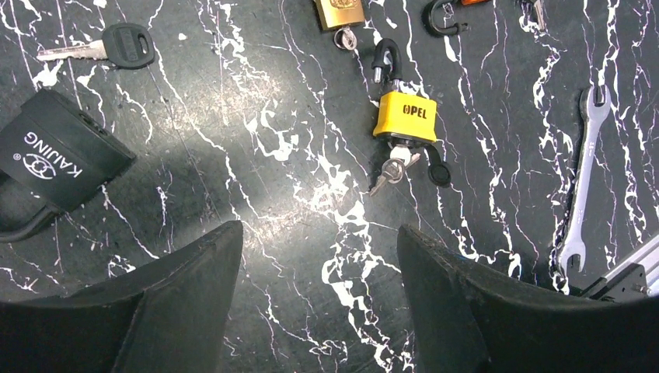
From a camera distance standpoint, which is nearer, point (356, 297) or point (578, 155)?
point (356, 297)

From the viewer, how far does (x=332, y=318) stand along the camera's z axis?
0.291m

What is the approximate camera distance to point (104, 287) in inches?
3.07

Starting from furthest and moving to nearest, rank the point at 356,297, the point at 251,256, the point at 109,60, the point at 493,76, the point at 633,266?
the point at 633,266 > the point at 493,76 > the point at 356,297 > the point at 251,256 > the point at 109,60

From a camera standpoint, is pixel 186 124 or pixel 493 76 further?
pixel 493 76

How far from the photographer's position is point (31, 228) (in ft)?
0.643

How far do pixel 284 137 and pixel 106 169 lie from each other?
119mm

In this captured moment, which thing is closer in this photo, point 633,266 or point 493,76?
point 493,76

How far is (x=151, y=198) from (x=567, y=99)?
43.0 cm

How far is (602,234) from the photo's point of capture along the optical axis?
16.71 inches

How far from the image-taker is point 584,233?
410mm

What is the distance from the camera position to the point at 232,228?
13.6 cm

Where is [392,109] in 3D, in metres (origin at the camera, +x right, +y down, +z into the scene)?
(0.054, -0.062, 0.262)

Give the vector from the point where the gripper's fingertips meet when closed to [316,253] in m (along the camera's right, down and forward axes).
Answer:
(-0.003, 0.035, 0.129)

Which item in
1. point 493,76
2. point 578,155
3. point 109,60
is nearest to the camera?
point 109,60

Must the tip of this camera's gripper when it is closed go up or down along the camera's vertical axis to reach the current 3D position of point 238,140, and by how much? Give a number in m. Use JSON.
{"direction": "up", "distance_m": 0.054}

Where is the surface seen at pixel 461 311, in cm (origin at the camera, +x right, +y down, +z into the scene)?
(3.3, 2.9, 8.0)

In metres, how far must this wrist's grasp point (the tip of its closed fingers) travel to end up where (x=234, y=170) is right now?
0.120

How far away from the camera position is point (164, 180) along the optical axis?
230mm

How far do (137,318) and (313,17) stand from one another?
0.811ft

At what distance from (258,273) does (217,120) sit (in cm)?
11.9

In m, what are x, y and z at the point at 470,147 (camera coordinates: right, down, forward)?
(0.144, -0.041, 0.326)

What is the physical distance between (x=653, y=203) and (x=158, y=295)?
627 millimetres

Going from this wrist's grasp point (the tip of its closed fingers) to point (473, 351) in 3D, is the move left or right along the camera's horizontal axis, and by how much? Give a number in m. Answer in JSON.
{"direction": "right", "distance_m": 0.036}

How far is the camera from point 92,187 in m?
0.196

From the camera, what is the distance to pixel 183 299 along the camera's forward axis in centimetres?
8.8

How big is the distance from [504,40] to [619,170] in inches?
9.92
